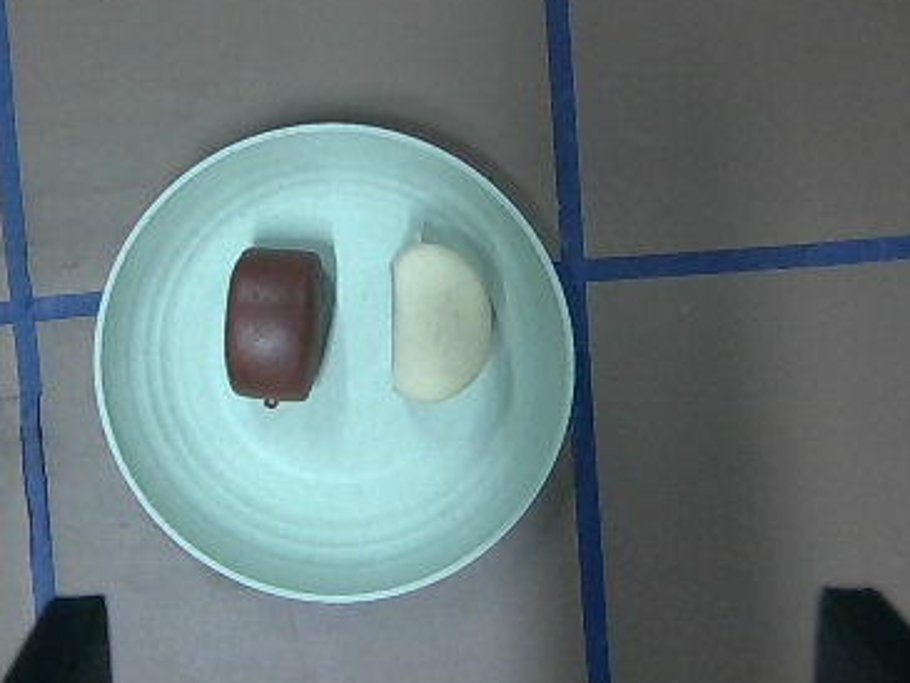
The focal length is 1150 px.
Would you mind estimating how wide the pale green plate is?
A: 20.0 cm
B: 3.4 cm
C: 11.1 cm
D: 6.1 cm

A

